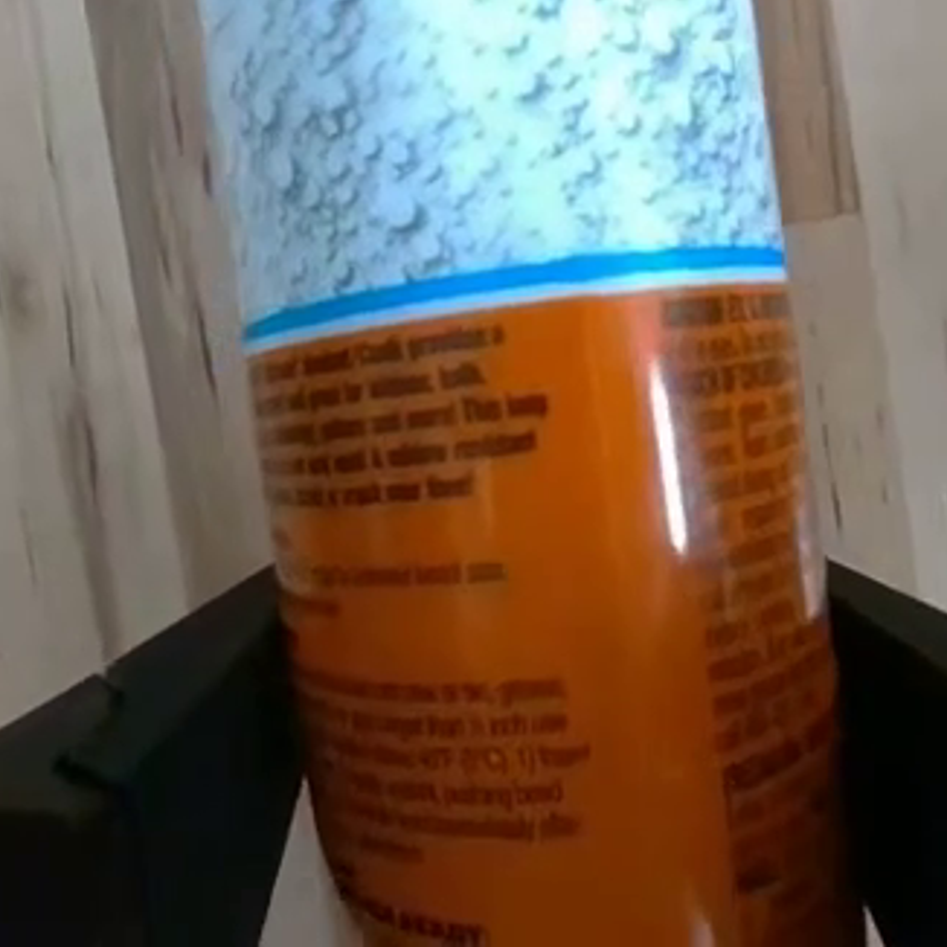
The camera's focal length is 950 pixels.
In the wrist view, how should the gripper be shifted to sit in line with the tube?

0.3 inches left and 1.0 inches up should do it.

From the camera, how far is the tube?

Somewhere near 2.8 inches.

